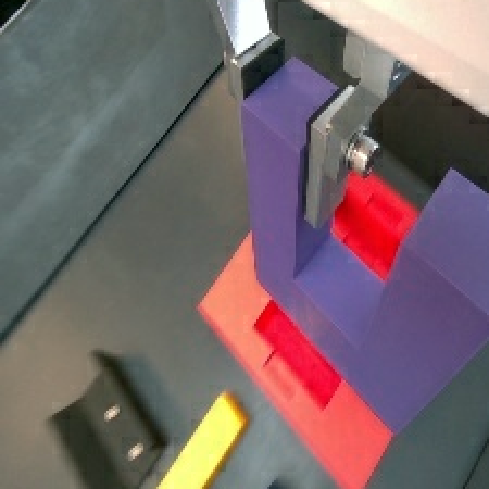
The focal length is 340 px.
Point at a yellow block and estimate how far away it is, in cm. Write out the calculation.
Location: (196, 466)
Edge pixels: (178, 456), (211, 477)
Size in the image = sqrt((211 - 178)^2 + (477 - 456)^2) = 39 px
Physical size ≈ 4.1 cm
Depth = focal length * physical size / size in the image = 340 * 4.1 / 39 = 35.7 cm
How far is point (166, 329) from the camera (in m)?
0.461
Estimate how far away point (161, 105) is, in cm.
53.5
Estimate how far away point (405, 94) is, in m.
0.415
